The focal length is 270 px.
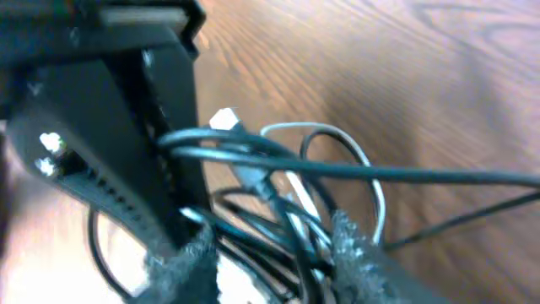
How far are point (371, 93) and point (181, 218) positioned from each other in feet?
0.903

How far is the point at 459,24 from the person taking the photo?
331mm

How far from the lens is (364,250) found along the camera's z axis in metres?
0.073

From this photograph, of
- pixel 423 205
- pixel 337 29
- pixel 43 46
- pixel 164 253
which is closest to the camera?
pixel 43 46

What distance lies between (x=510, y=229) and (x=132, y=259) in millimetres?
338

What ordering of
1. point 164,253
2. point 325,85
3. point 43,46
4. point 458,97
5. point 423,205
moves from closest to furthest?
1. point 43,46
2. point 164,253
3. point 423,205
4. point 458,97
5. point 325,85

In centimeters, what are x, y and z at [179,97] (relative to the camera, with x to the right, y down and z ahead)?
(-3.1, -1.9, 9.8)

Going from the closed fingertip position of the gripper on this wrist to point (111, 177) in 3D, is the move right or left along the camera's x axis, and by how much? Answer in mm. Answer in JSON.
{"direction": "left", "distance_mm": 46}

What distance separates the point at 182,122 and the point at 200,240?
0.041m

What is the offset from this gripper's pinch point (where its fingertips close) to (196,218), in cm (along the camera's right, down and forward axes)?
(-2.6, -1.0, 0.6)

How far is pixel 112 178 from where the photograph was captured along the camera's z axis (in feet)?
0.267

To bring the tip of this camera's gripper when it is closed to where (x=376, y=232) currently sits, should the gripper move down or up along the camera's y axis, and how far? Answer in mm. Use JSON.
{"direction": "down", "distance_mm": 34}

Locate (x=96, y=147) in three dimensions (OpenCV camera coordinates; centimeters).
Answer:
(-4.8, -0.1, 7.7)

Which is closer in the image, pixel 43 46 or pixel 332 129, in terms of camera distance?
pixel 43 46

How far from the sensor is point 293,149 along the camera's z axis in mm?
299

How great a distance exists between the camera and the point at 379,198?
24.4cm

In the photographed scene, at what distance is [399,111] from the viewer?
287 mm

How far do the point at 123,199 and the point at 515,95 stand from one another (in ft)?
1.115

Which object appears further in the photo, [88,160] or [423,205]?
[423,205]

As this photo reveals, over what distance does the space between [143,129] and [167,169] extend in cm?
1.6

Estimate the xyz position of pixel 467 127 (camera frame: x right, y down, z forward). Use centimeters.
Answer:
(18.9, -2.2, 25.6)

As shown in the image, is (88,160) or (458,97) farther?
(458,97)

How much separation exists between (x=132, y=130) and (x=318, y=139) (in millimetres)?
234

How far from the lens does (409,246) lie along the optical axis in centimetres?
21.7

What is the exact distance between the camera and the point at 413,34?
344 mm

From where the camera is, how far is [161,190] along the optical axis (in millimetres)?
91

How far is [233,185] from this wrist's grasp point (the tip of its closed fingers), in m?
0.204
